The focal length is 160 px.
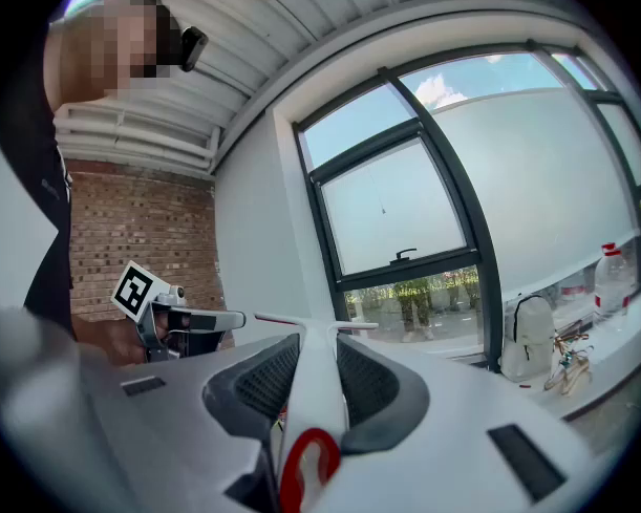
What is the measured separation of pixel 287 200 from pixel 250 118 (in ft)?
3.56

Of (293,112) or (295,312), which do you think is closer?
(295,312)

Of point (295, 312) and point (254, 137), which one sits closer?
point (295, 312)

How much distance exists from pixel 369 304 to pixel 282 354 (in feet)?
3.48

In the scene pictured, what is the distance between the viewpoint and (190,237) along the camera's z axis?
4.338 ft

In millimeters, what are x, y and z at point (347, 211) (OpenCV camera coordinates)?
(198, -327, 1111)

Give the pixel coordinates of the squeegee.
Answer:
(312,390)

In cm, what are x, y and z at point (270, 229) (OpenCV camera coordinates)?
(-34.0, -18.4, 102.9)

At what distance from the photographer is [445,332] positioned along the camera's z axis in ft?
2.55

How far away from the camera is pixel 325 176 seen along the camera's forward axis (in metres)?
1.10

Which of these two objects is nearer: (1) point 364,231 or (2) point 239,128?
(1) point 364,231

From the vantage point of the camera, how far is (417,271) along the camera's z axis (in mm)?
816

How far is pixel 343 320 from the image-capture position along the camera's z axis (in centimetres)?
105.1

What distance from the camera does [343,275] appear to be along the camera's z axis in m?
1.08

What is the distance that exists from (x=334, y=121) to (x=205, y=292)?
6.579 feet

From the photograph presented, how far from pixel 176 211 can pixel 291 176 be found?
126.7 centimetres

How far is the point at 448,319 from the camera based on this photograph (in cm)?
77.1

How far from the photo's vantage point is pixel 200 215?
4.749ft
